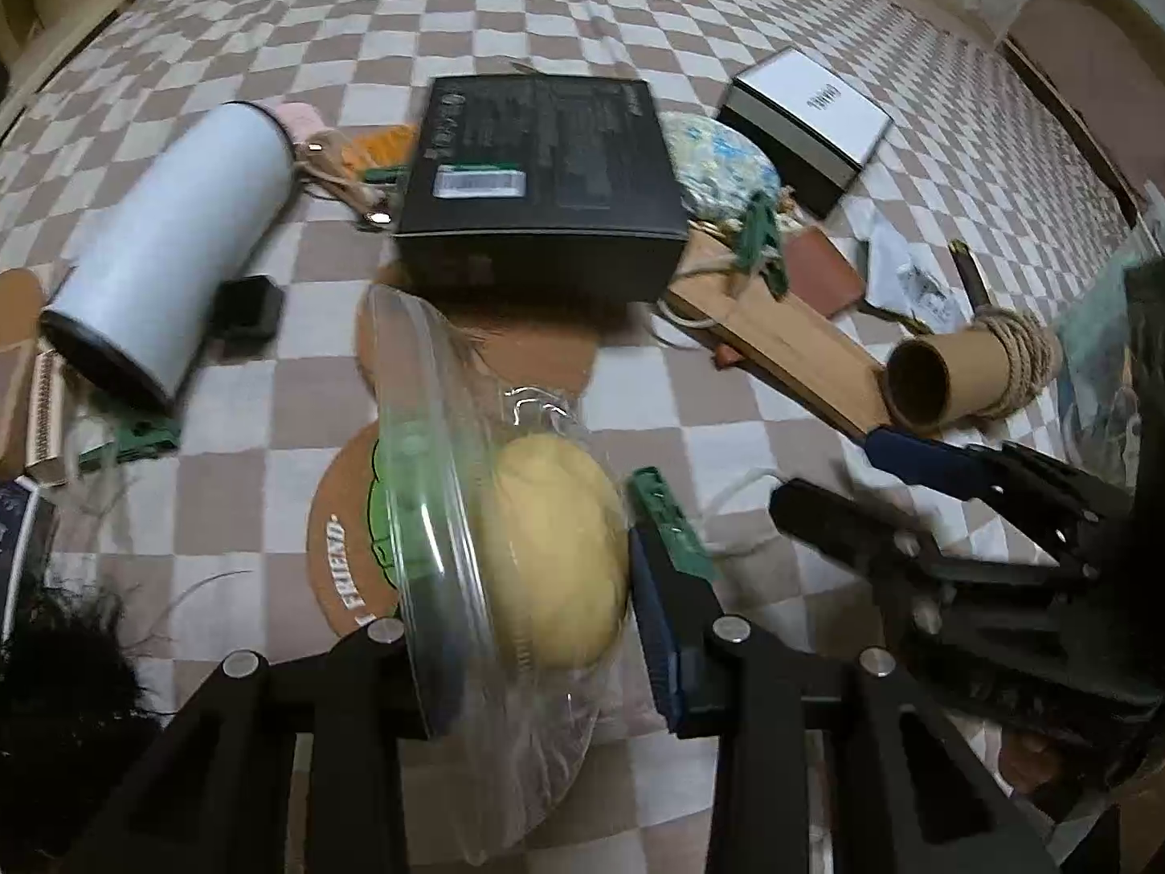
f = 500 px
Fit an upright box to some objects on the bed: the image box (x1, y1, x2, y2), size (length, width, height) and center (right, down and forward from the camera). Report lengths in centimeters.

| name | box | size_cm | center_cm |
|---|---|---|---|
| small black cube | [209, 276, 284, 345] | [3.0, 1.7, 2.4] | [-12.8, -4.5, 15.3] |

